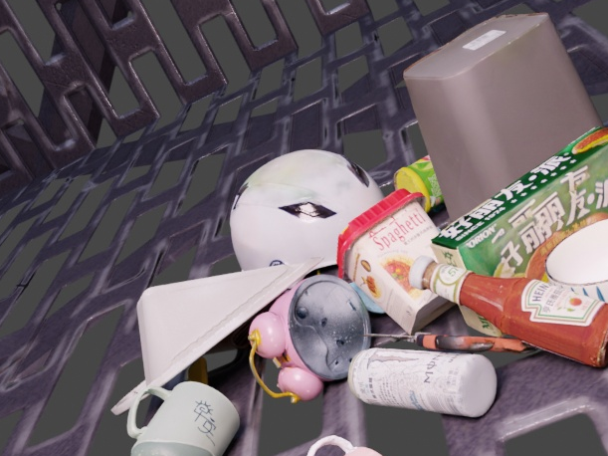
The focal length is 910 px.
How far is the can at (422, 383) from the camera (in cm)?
88.4
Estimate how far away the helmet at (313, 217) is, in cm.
133.9
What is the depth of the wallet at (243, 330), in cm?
124.4
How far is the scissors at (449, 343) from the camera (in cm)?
92.7
